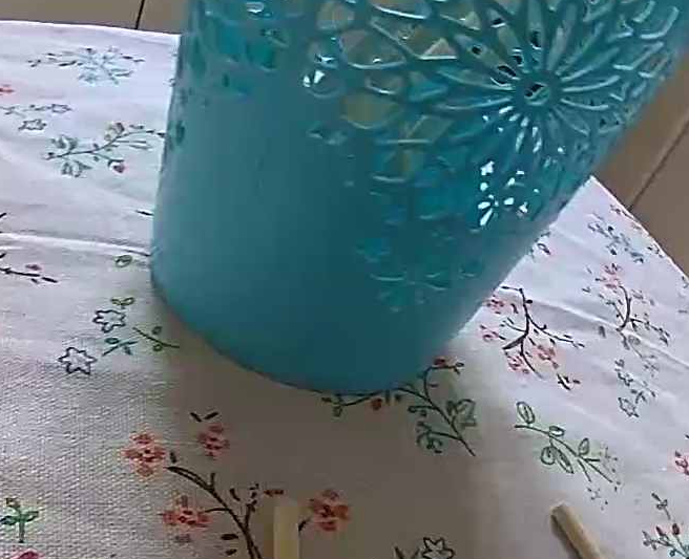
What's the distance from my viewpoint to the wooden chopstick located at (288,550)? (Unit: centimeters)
Somewhere near 12.9 centimeters.
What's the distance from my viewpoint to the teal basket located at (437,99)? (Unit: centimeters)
Somewhere near 12.0 centimeters.
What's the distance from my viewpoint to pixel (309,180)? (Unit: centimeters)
Somewhere near 13.7 centimeters.
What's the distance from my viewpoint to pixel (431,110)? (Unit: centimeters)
Somewhere near 12.2 centimeters.
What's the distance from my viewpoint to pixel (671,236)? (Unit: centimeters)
Somewhere near 90.7 centimeters.
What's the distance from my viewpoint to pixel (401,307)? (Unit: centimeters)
Somewhere near 15.9 centimeters.
